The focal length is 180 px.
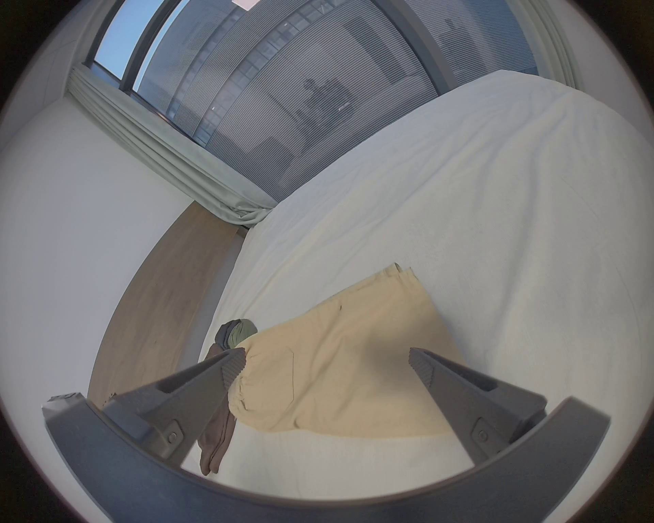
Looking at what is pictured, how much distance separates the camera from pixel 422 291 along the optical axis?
236 mm

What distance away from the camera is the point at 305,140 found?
94.3cm

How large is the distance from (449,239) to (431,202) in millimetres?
104

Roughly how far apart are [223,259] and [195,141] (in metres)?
0.837

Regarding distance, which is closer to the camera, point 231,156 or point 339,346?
point 339,346

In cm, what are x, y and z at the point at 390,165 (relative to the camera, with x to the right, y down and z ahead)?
(19.9, -29.8, 48.5)

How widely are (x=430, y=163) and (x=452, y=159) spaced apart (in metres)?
0.057

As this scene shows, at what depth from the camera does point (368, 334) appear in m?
0.251

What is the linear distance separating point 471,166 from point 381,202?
22.3cm

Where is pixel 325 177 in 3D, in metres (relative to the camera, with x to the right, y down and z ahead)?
(-0.003, -0.415, 0.822)

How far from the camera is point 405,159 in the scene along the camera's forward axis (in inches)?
17.63

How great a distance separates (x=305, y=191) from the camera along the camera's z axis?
2.985ft

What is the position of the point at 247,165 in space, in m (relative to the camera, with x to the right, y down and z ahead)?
(-0.528, -0.645, 1.033)

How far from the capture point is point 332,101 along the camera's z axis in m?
0.774

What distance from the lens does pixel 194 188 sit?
934 millimetres

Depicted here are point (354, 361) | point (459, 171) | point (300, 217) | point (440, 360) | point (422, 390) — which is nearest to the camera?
point (440, 360)

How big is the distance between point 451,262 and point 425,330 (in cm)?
10.8

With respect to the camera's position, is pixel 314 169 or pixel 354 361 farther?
pixel 314 169

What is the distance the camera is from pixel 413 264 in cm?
27.1

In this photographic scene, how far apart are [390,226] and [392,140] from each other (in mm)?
477

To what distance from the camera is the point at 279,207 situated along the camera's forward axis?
1.099m

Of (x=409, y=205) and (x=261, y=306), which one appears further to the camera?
(x=261, y=306)

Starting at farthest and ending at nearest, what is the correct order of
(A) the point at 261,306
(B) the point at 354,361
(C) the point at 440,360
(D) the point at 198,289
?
1. (D) the point at 198,289
2. (A) the point at 261,306
3. (B) the point at 354,361
4. (C) the point at 440,360
